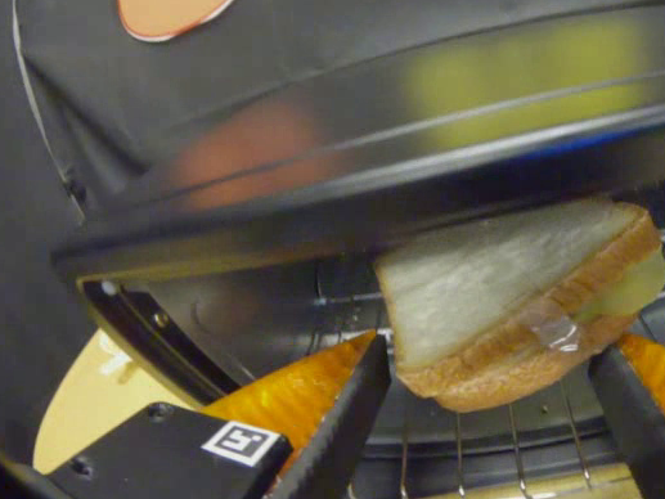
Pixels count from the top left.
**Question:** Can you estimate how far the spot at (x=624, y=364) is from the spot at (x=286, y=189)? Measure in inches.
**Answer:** Estimated: 4.4 inches.

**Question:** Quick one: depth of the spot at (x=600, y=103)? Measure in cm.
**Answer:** 5.9 centimetres from the camera.

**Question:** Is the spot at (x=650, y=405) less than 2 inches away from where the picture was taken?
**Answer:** no

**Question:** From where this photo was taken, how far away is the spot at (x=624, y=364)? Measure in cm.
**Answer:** Roughly 10.3 centimetres from the viewpoint.

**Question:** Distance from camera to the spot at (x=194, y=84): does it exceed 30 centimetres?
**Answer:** yes

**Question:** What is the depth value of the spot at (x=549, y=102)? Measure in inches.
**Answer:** Around 2.7 inches.

